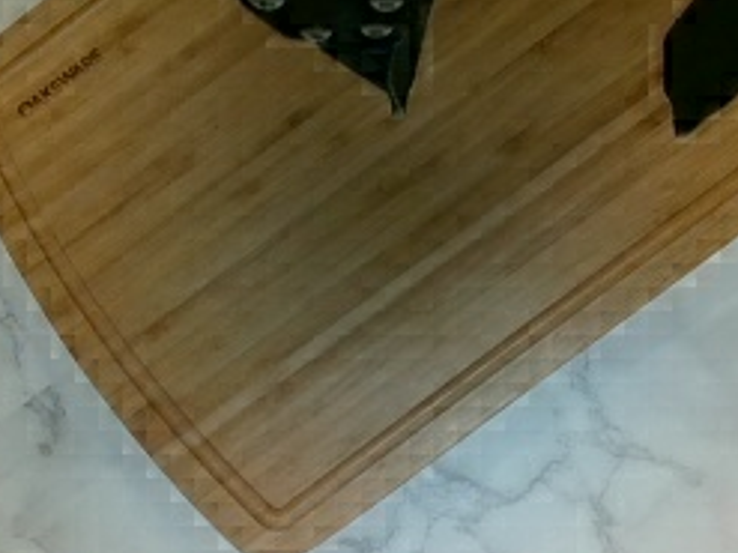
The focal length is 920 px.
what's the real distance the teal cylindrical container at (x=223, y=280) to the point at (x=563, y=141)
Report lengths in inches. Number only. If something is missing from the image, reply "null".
null

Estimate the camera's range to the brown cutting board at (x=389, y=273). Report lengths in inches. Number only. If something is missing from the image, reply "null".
16.9

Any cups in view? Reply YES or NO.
NO

